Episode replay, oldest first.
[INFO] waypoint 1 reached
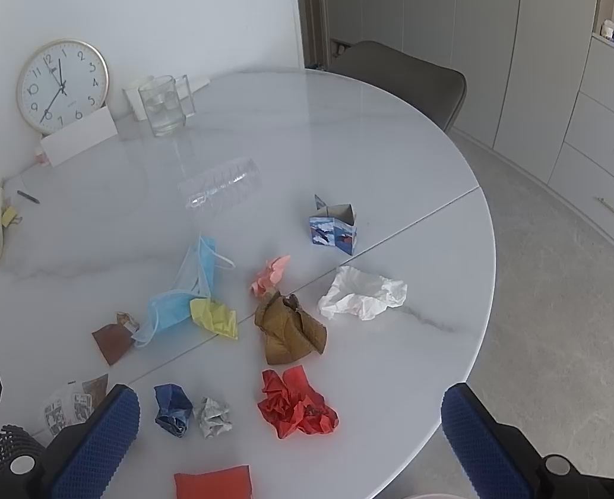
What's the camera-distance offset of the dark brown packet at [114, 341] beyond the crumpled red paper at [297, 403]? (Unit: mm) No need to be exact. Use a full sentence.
How much farther the dark brown packet at [114, 341] is than the crumpled red paper at [297, 403] from the camera: 83 mm.
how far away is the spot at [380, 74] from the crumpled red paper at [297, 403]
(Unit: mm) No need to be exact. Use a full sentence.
Between the crumpled red paper at [297, 403] and the spot at [380, 74], the distance is 841 mm.
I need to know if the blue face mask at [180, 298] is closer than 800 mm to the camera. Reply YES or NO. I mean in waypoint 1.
YES.
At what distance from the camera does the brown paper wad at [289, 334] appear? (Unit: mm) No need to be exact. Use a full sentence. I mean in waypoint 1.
The z-distance from the camera to the brown paper wad at [289, 334] is 379 mm.
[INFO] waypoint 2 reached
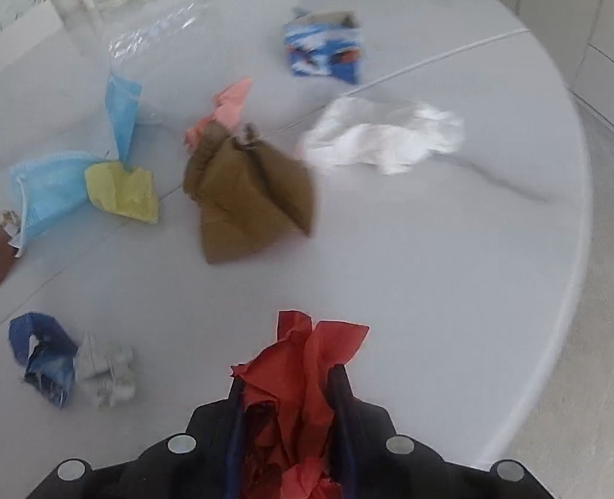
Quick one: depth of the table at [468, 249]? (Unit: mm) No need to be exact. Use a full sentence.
The depth of the table at [468, 249] is 189 mm.
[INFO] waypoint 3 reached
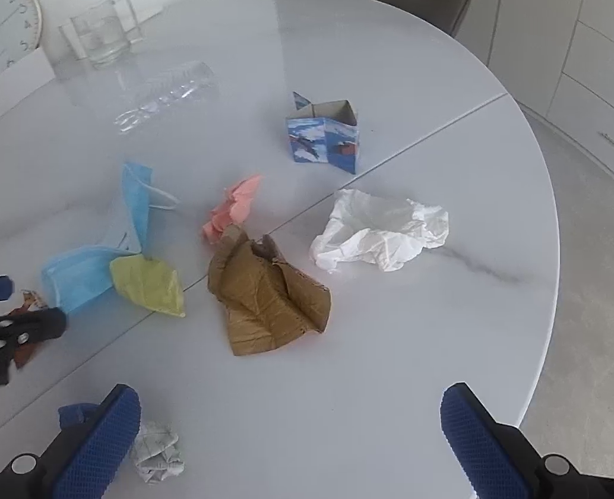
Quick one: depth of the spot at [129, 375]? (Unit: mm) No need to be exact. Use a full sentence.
From where the picture was taken, the spot at [129, 375] is about 222 mm away.
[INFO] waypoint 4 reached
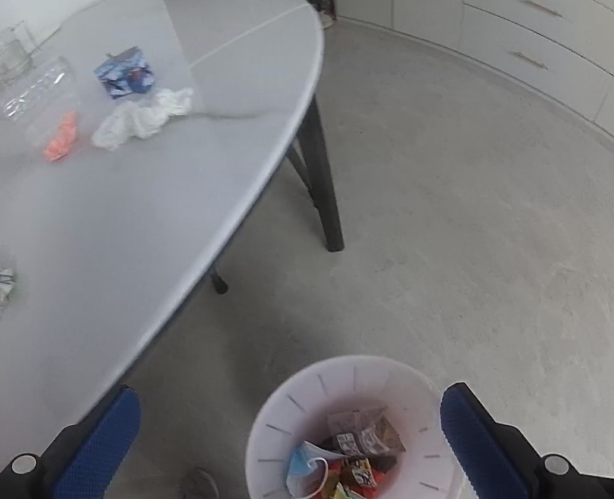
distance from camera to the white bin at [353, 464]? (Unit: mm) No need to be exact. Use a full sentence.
Seen from the camera, the white bin at [353, 464] lies at a depth of 486 mm.
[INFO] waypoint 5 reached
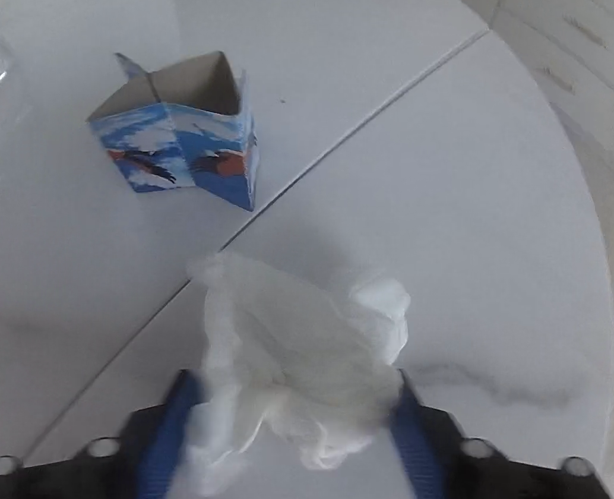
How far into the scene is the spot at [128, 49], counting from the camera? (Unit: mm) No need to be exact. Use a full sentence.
Measured from the camera, the spot at [128, 49] is 207 mm away.
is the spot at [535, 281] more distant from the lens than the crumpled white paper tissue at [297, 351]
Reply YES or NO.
YES.
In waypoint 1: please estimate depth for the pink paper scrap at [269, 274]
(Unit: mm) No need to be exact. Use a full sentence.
The range from the camera to the pink paper scrap at [269, 274] is 434 mm.
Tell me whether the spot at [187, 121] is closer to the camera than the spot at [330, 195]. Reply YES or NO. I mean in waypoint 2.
NO.
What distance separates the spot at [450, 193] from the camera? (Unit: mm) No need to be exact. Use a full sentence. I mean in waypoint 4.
The spot at [450, 193] is at a depth of 1181 mm.
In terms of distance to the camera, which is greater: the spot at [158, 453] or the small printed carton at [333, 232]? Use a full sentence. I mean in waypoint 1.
In terms of distance to the camera, between the spot at [158, 453] and the small printed carton at [333, 232] the larger belongs to the small printed carton at [333, 232].
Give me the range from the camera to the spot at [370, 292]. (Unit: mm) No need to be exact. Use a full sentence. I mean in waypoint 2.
From where the picture was taken, the spot at [370, 292] is about 183 mm away.
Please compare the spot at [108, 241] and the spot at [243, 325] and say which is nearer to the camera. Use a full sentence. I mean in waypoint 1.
Of the spot at [243, 325] and the spot at [108, 241], the one nearer the lens is the spot at [243, 325].
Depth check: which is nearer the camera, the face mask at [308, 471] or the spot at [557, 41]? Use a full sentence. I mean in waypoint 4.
Looking at the face mask at [308, 471] and the spot at [557, 41], the camera sits closer to the face mask at [308, 471].
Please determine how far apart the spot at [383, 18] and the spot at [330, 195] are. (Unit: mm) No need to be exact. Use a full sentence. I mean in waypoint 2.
Taking depth into account, the spot at [383, 18] and the spot at [330, 195] are 261 mm apart.
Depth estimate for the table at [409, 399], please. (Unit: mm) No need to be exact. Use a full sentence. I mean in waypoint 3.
The z-distance from the camera to the table at [409, 399] is 204 mm.
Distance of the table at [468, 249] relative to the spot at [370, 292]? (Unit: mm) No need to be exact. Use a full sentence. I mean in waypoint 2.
Taking depth into account, the spot at [370, 292] and the table at [468, 249] are 62 mm apart.
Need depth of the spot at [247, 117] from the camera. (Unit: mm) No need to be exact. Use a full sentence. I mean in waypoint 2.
The spot at [247, 117] is at a depth of 262 mm.
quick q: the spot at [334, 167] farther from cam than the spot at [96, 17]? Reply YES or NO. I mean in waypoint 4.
YES.
